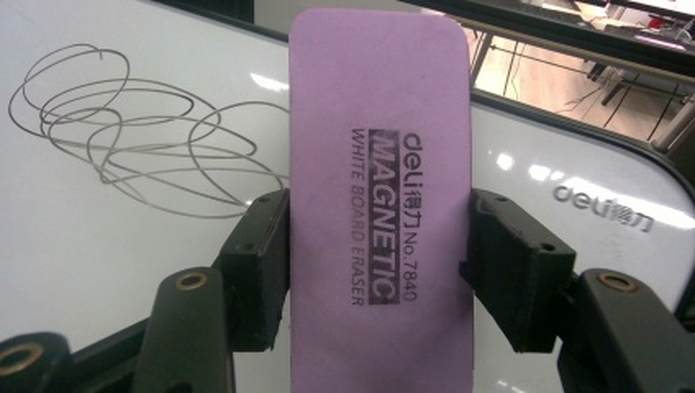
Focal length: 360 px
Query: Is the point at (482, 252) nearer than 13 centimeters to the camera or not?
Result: Yes
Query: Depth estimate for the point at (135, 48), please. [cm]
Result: Approx. 16.0 centimeters
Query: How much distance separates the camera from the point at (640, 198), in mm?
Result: Approx. 112 millimeters
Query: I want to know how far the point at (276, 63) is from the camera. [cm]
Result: Approx. 14.7 centimeters
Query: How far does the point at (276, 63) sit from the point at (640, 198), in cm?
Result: Approx. 13.9 centimeters
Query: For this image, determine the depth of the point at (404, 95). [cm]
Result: Approx. 9.3 centimeters
